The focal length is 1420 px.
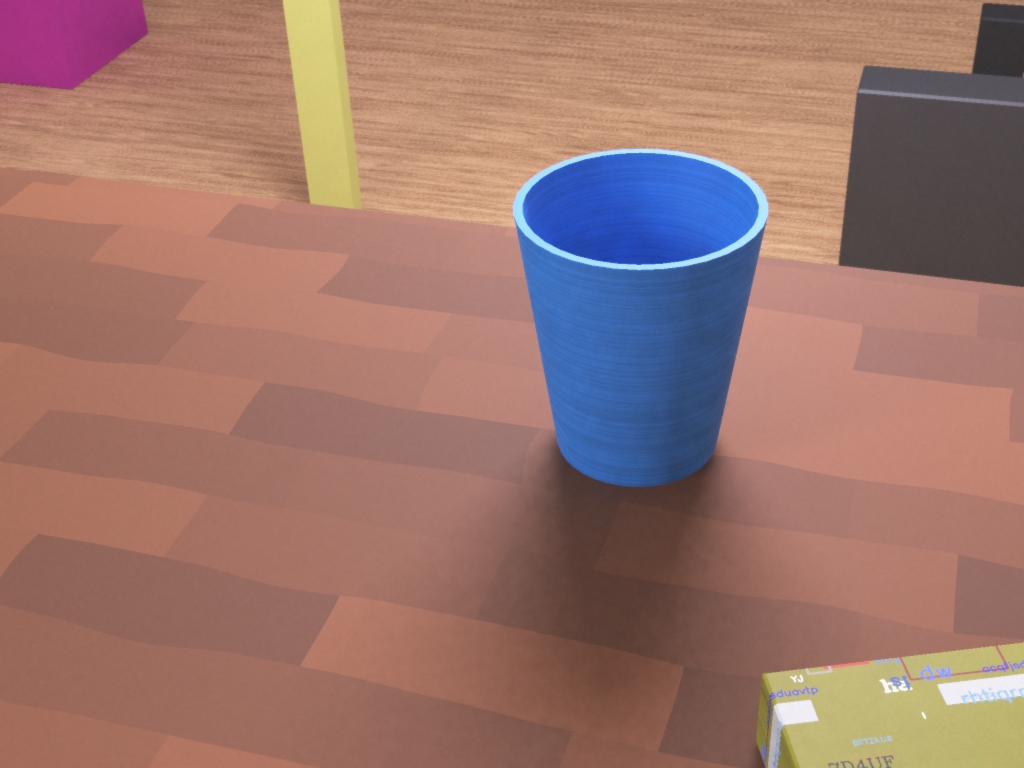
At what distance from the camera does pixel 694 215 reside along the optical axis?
1.658 ft

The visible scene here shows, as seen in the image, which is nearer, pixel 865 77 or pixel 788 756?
pixel 788 756

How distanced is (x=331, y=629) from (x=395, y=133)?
2.553 meters

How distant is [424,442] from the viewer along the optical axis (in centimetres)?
52.8

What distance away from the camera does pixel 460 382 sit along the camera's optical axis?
1.834 feet

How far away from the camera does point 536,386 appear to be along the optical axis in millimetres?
555

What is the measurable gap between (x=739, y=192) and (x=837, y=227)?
2.121 metres

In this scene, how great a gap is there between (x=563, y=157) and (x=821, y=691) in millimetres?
2480

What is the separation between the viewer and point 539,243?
452 mm

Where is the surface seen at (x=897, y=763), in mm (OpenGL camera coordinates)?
(98, -97, -362)

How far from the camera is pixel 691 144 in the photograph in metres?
2.830

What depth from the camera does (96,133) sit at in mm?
2984

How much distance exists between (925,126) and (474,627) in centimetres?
180.9

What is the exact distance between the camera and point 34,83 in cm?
319.6

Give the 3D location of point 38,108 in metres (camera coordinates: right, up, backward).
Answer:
(-1.035, 0.602, -3.102)

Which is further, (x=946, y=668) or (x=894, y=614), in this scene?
(x=894, y=614)

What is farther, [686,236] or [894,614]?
[686,236]

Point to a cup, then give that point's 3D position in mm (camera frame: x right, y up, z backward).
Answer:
(639, 323), at (41, 19, -451)
